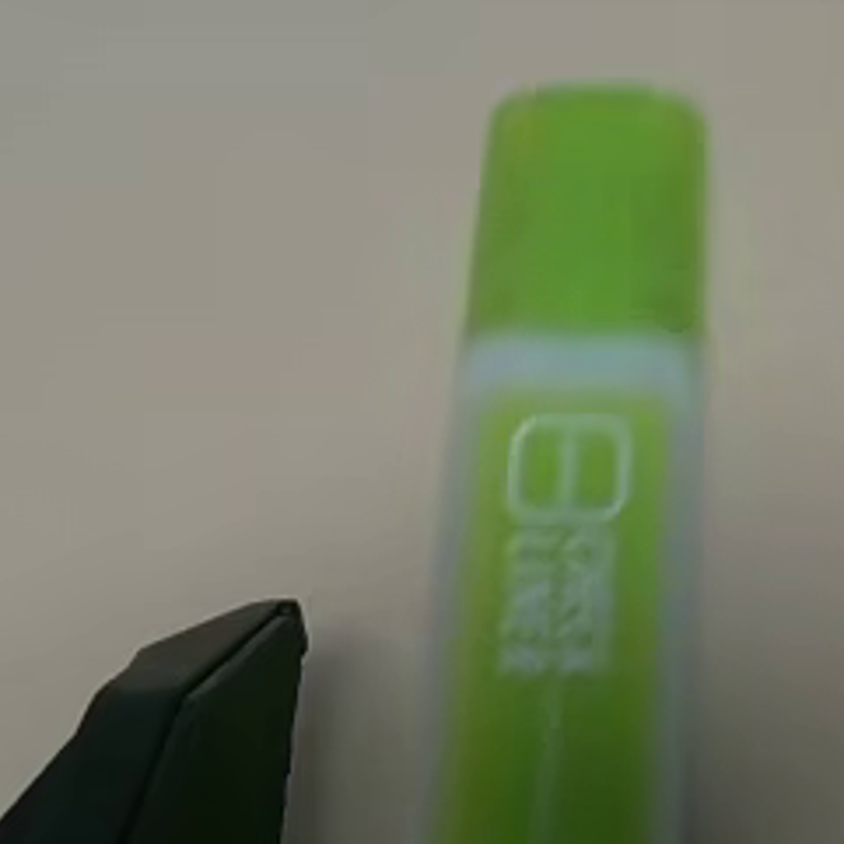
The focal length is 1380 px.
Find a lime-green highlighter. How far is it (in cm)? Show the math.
Position in the image: (565, 583)
Edge pixels: (441, 609), (689, 625)
Span in the image = √((689 − 441)² + (625 − 609)²) = 249 px
Real span ≈ 2.4 cm
Distance from the camera = focal length × real span ÷ span in the image = 1380 × 2.4 ÷ 249 = 13.3 cm
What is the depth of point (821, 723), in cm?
13.2
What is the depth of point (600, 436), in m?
0.138
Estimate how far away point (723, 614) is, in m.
0.137
